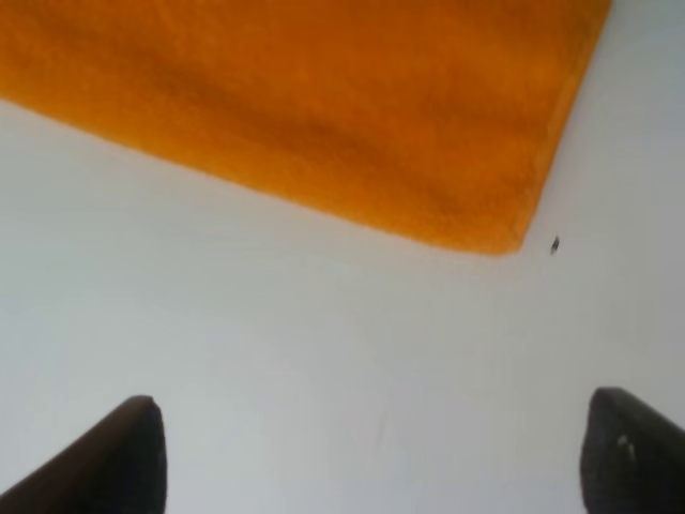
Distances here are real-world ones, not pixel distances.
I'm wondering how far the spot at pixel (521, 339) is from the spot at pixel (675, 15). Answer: 5.2in
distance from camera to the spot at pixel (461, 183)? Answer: 9.5in
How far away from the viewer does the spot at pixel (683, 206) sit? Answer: 9.9in
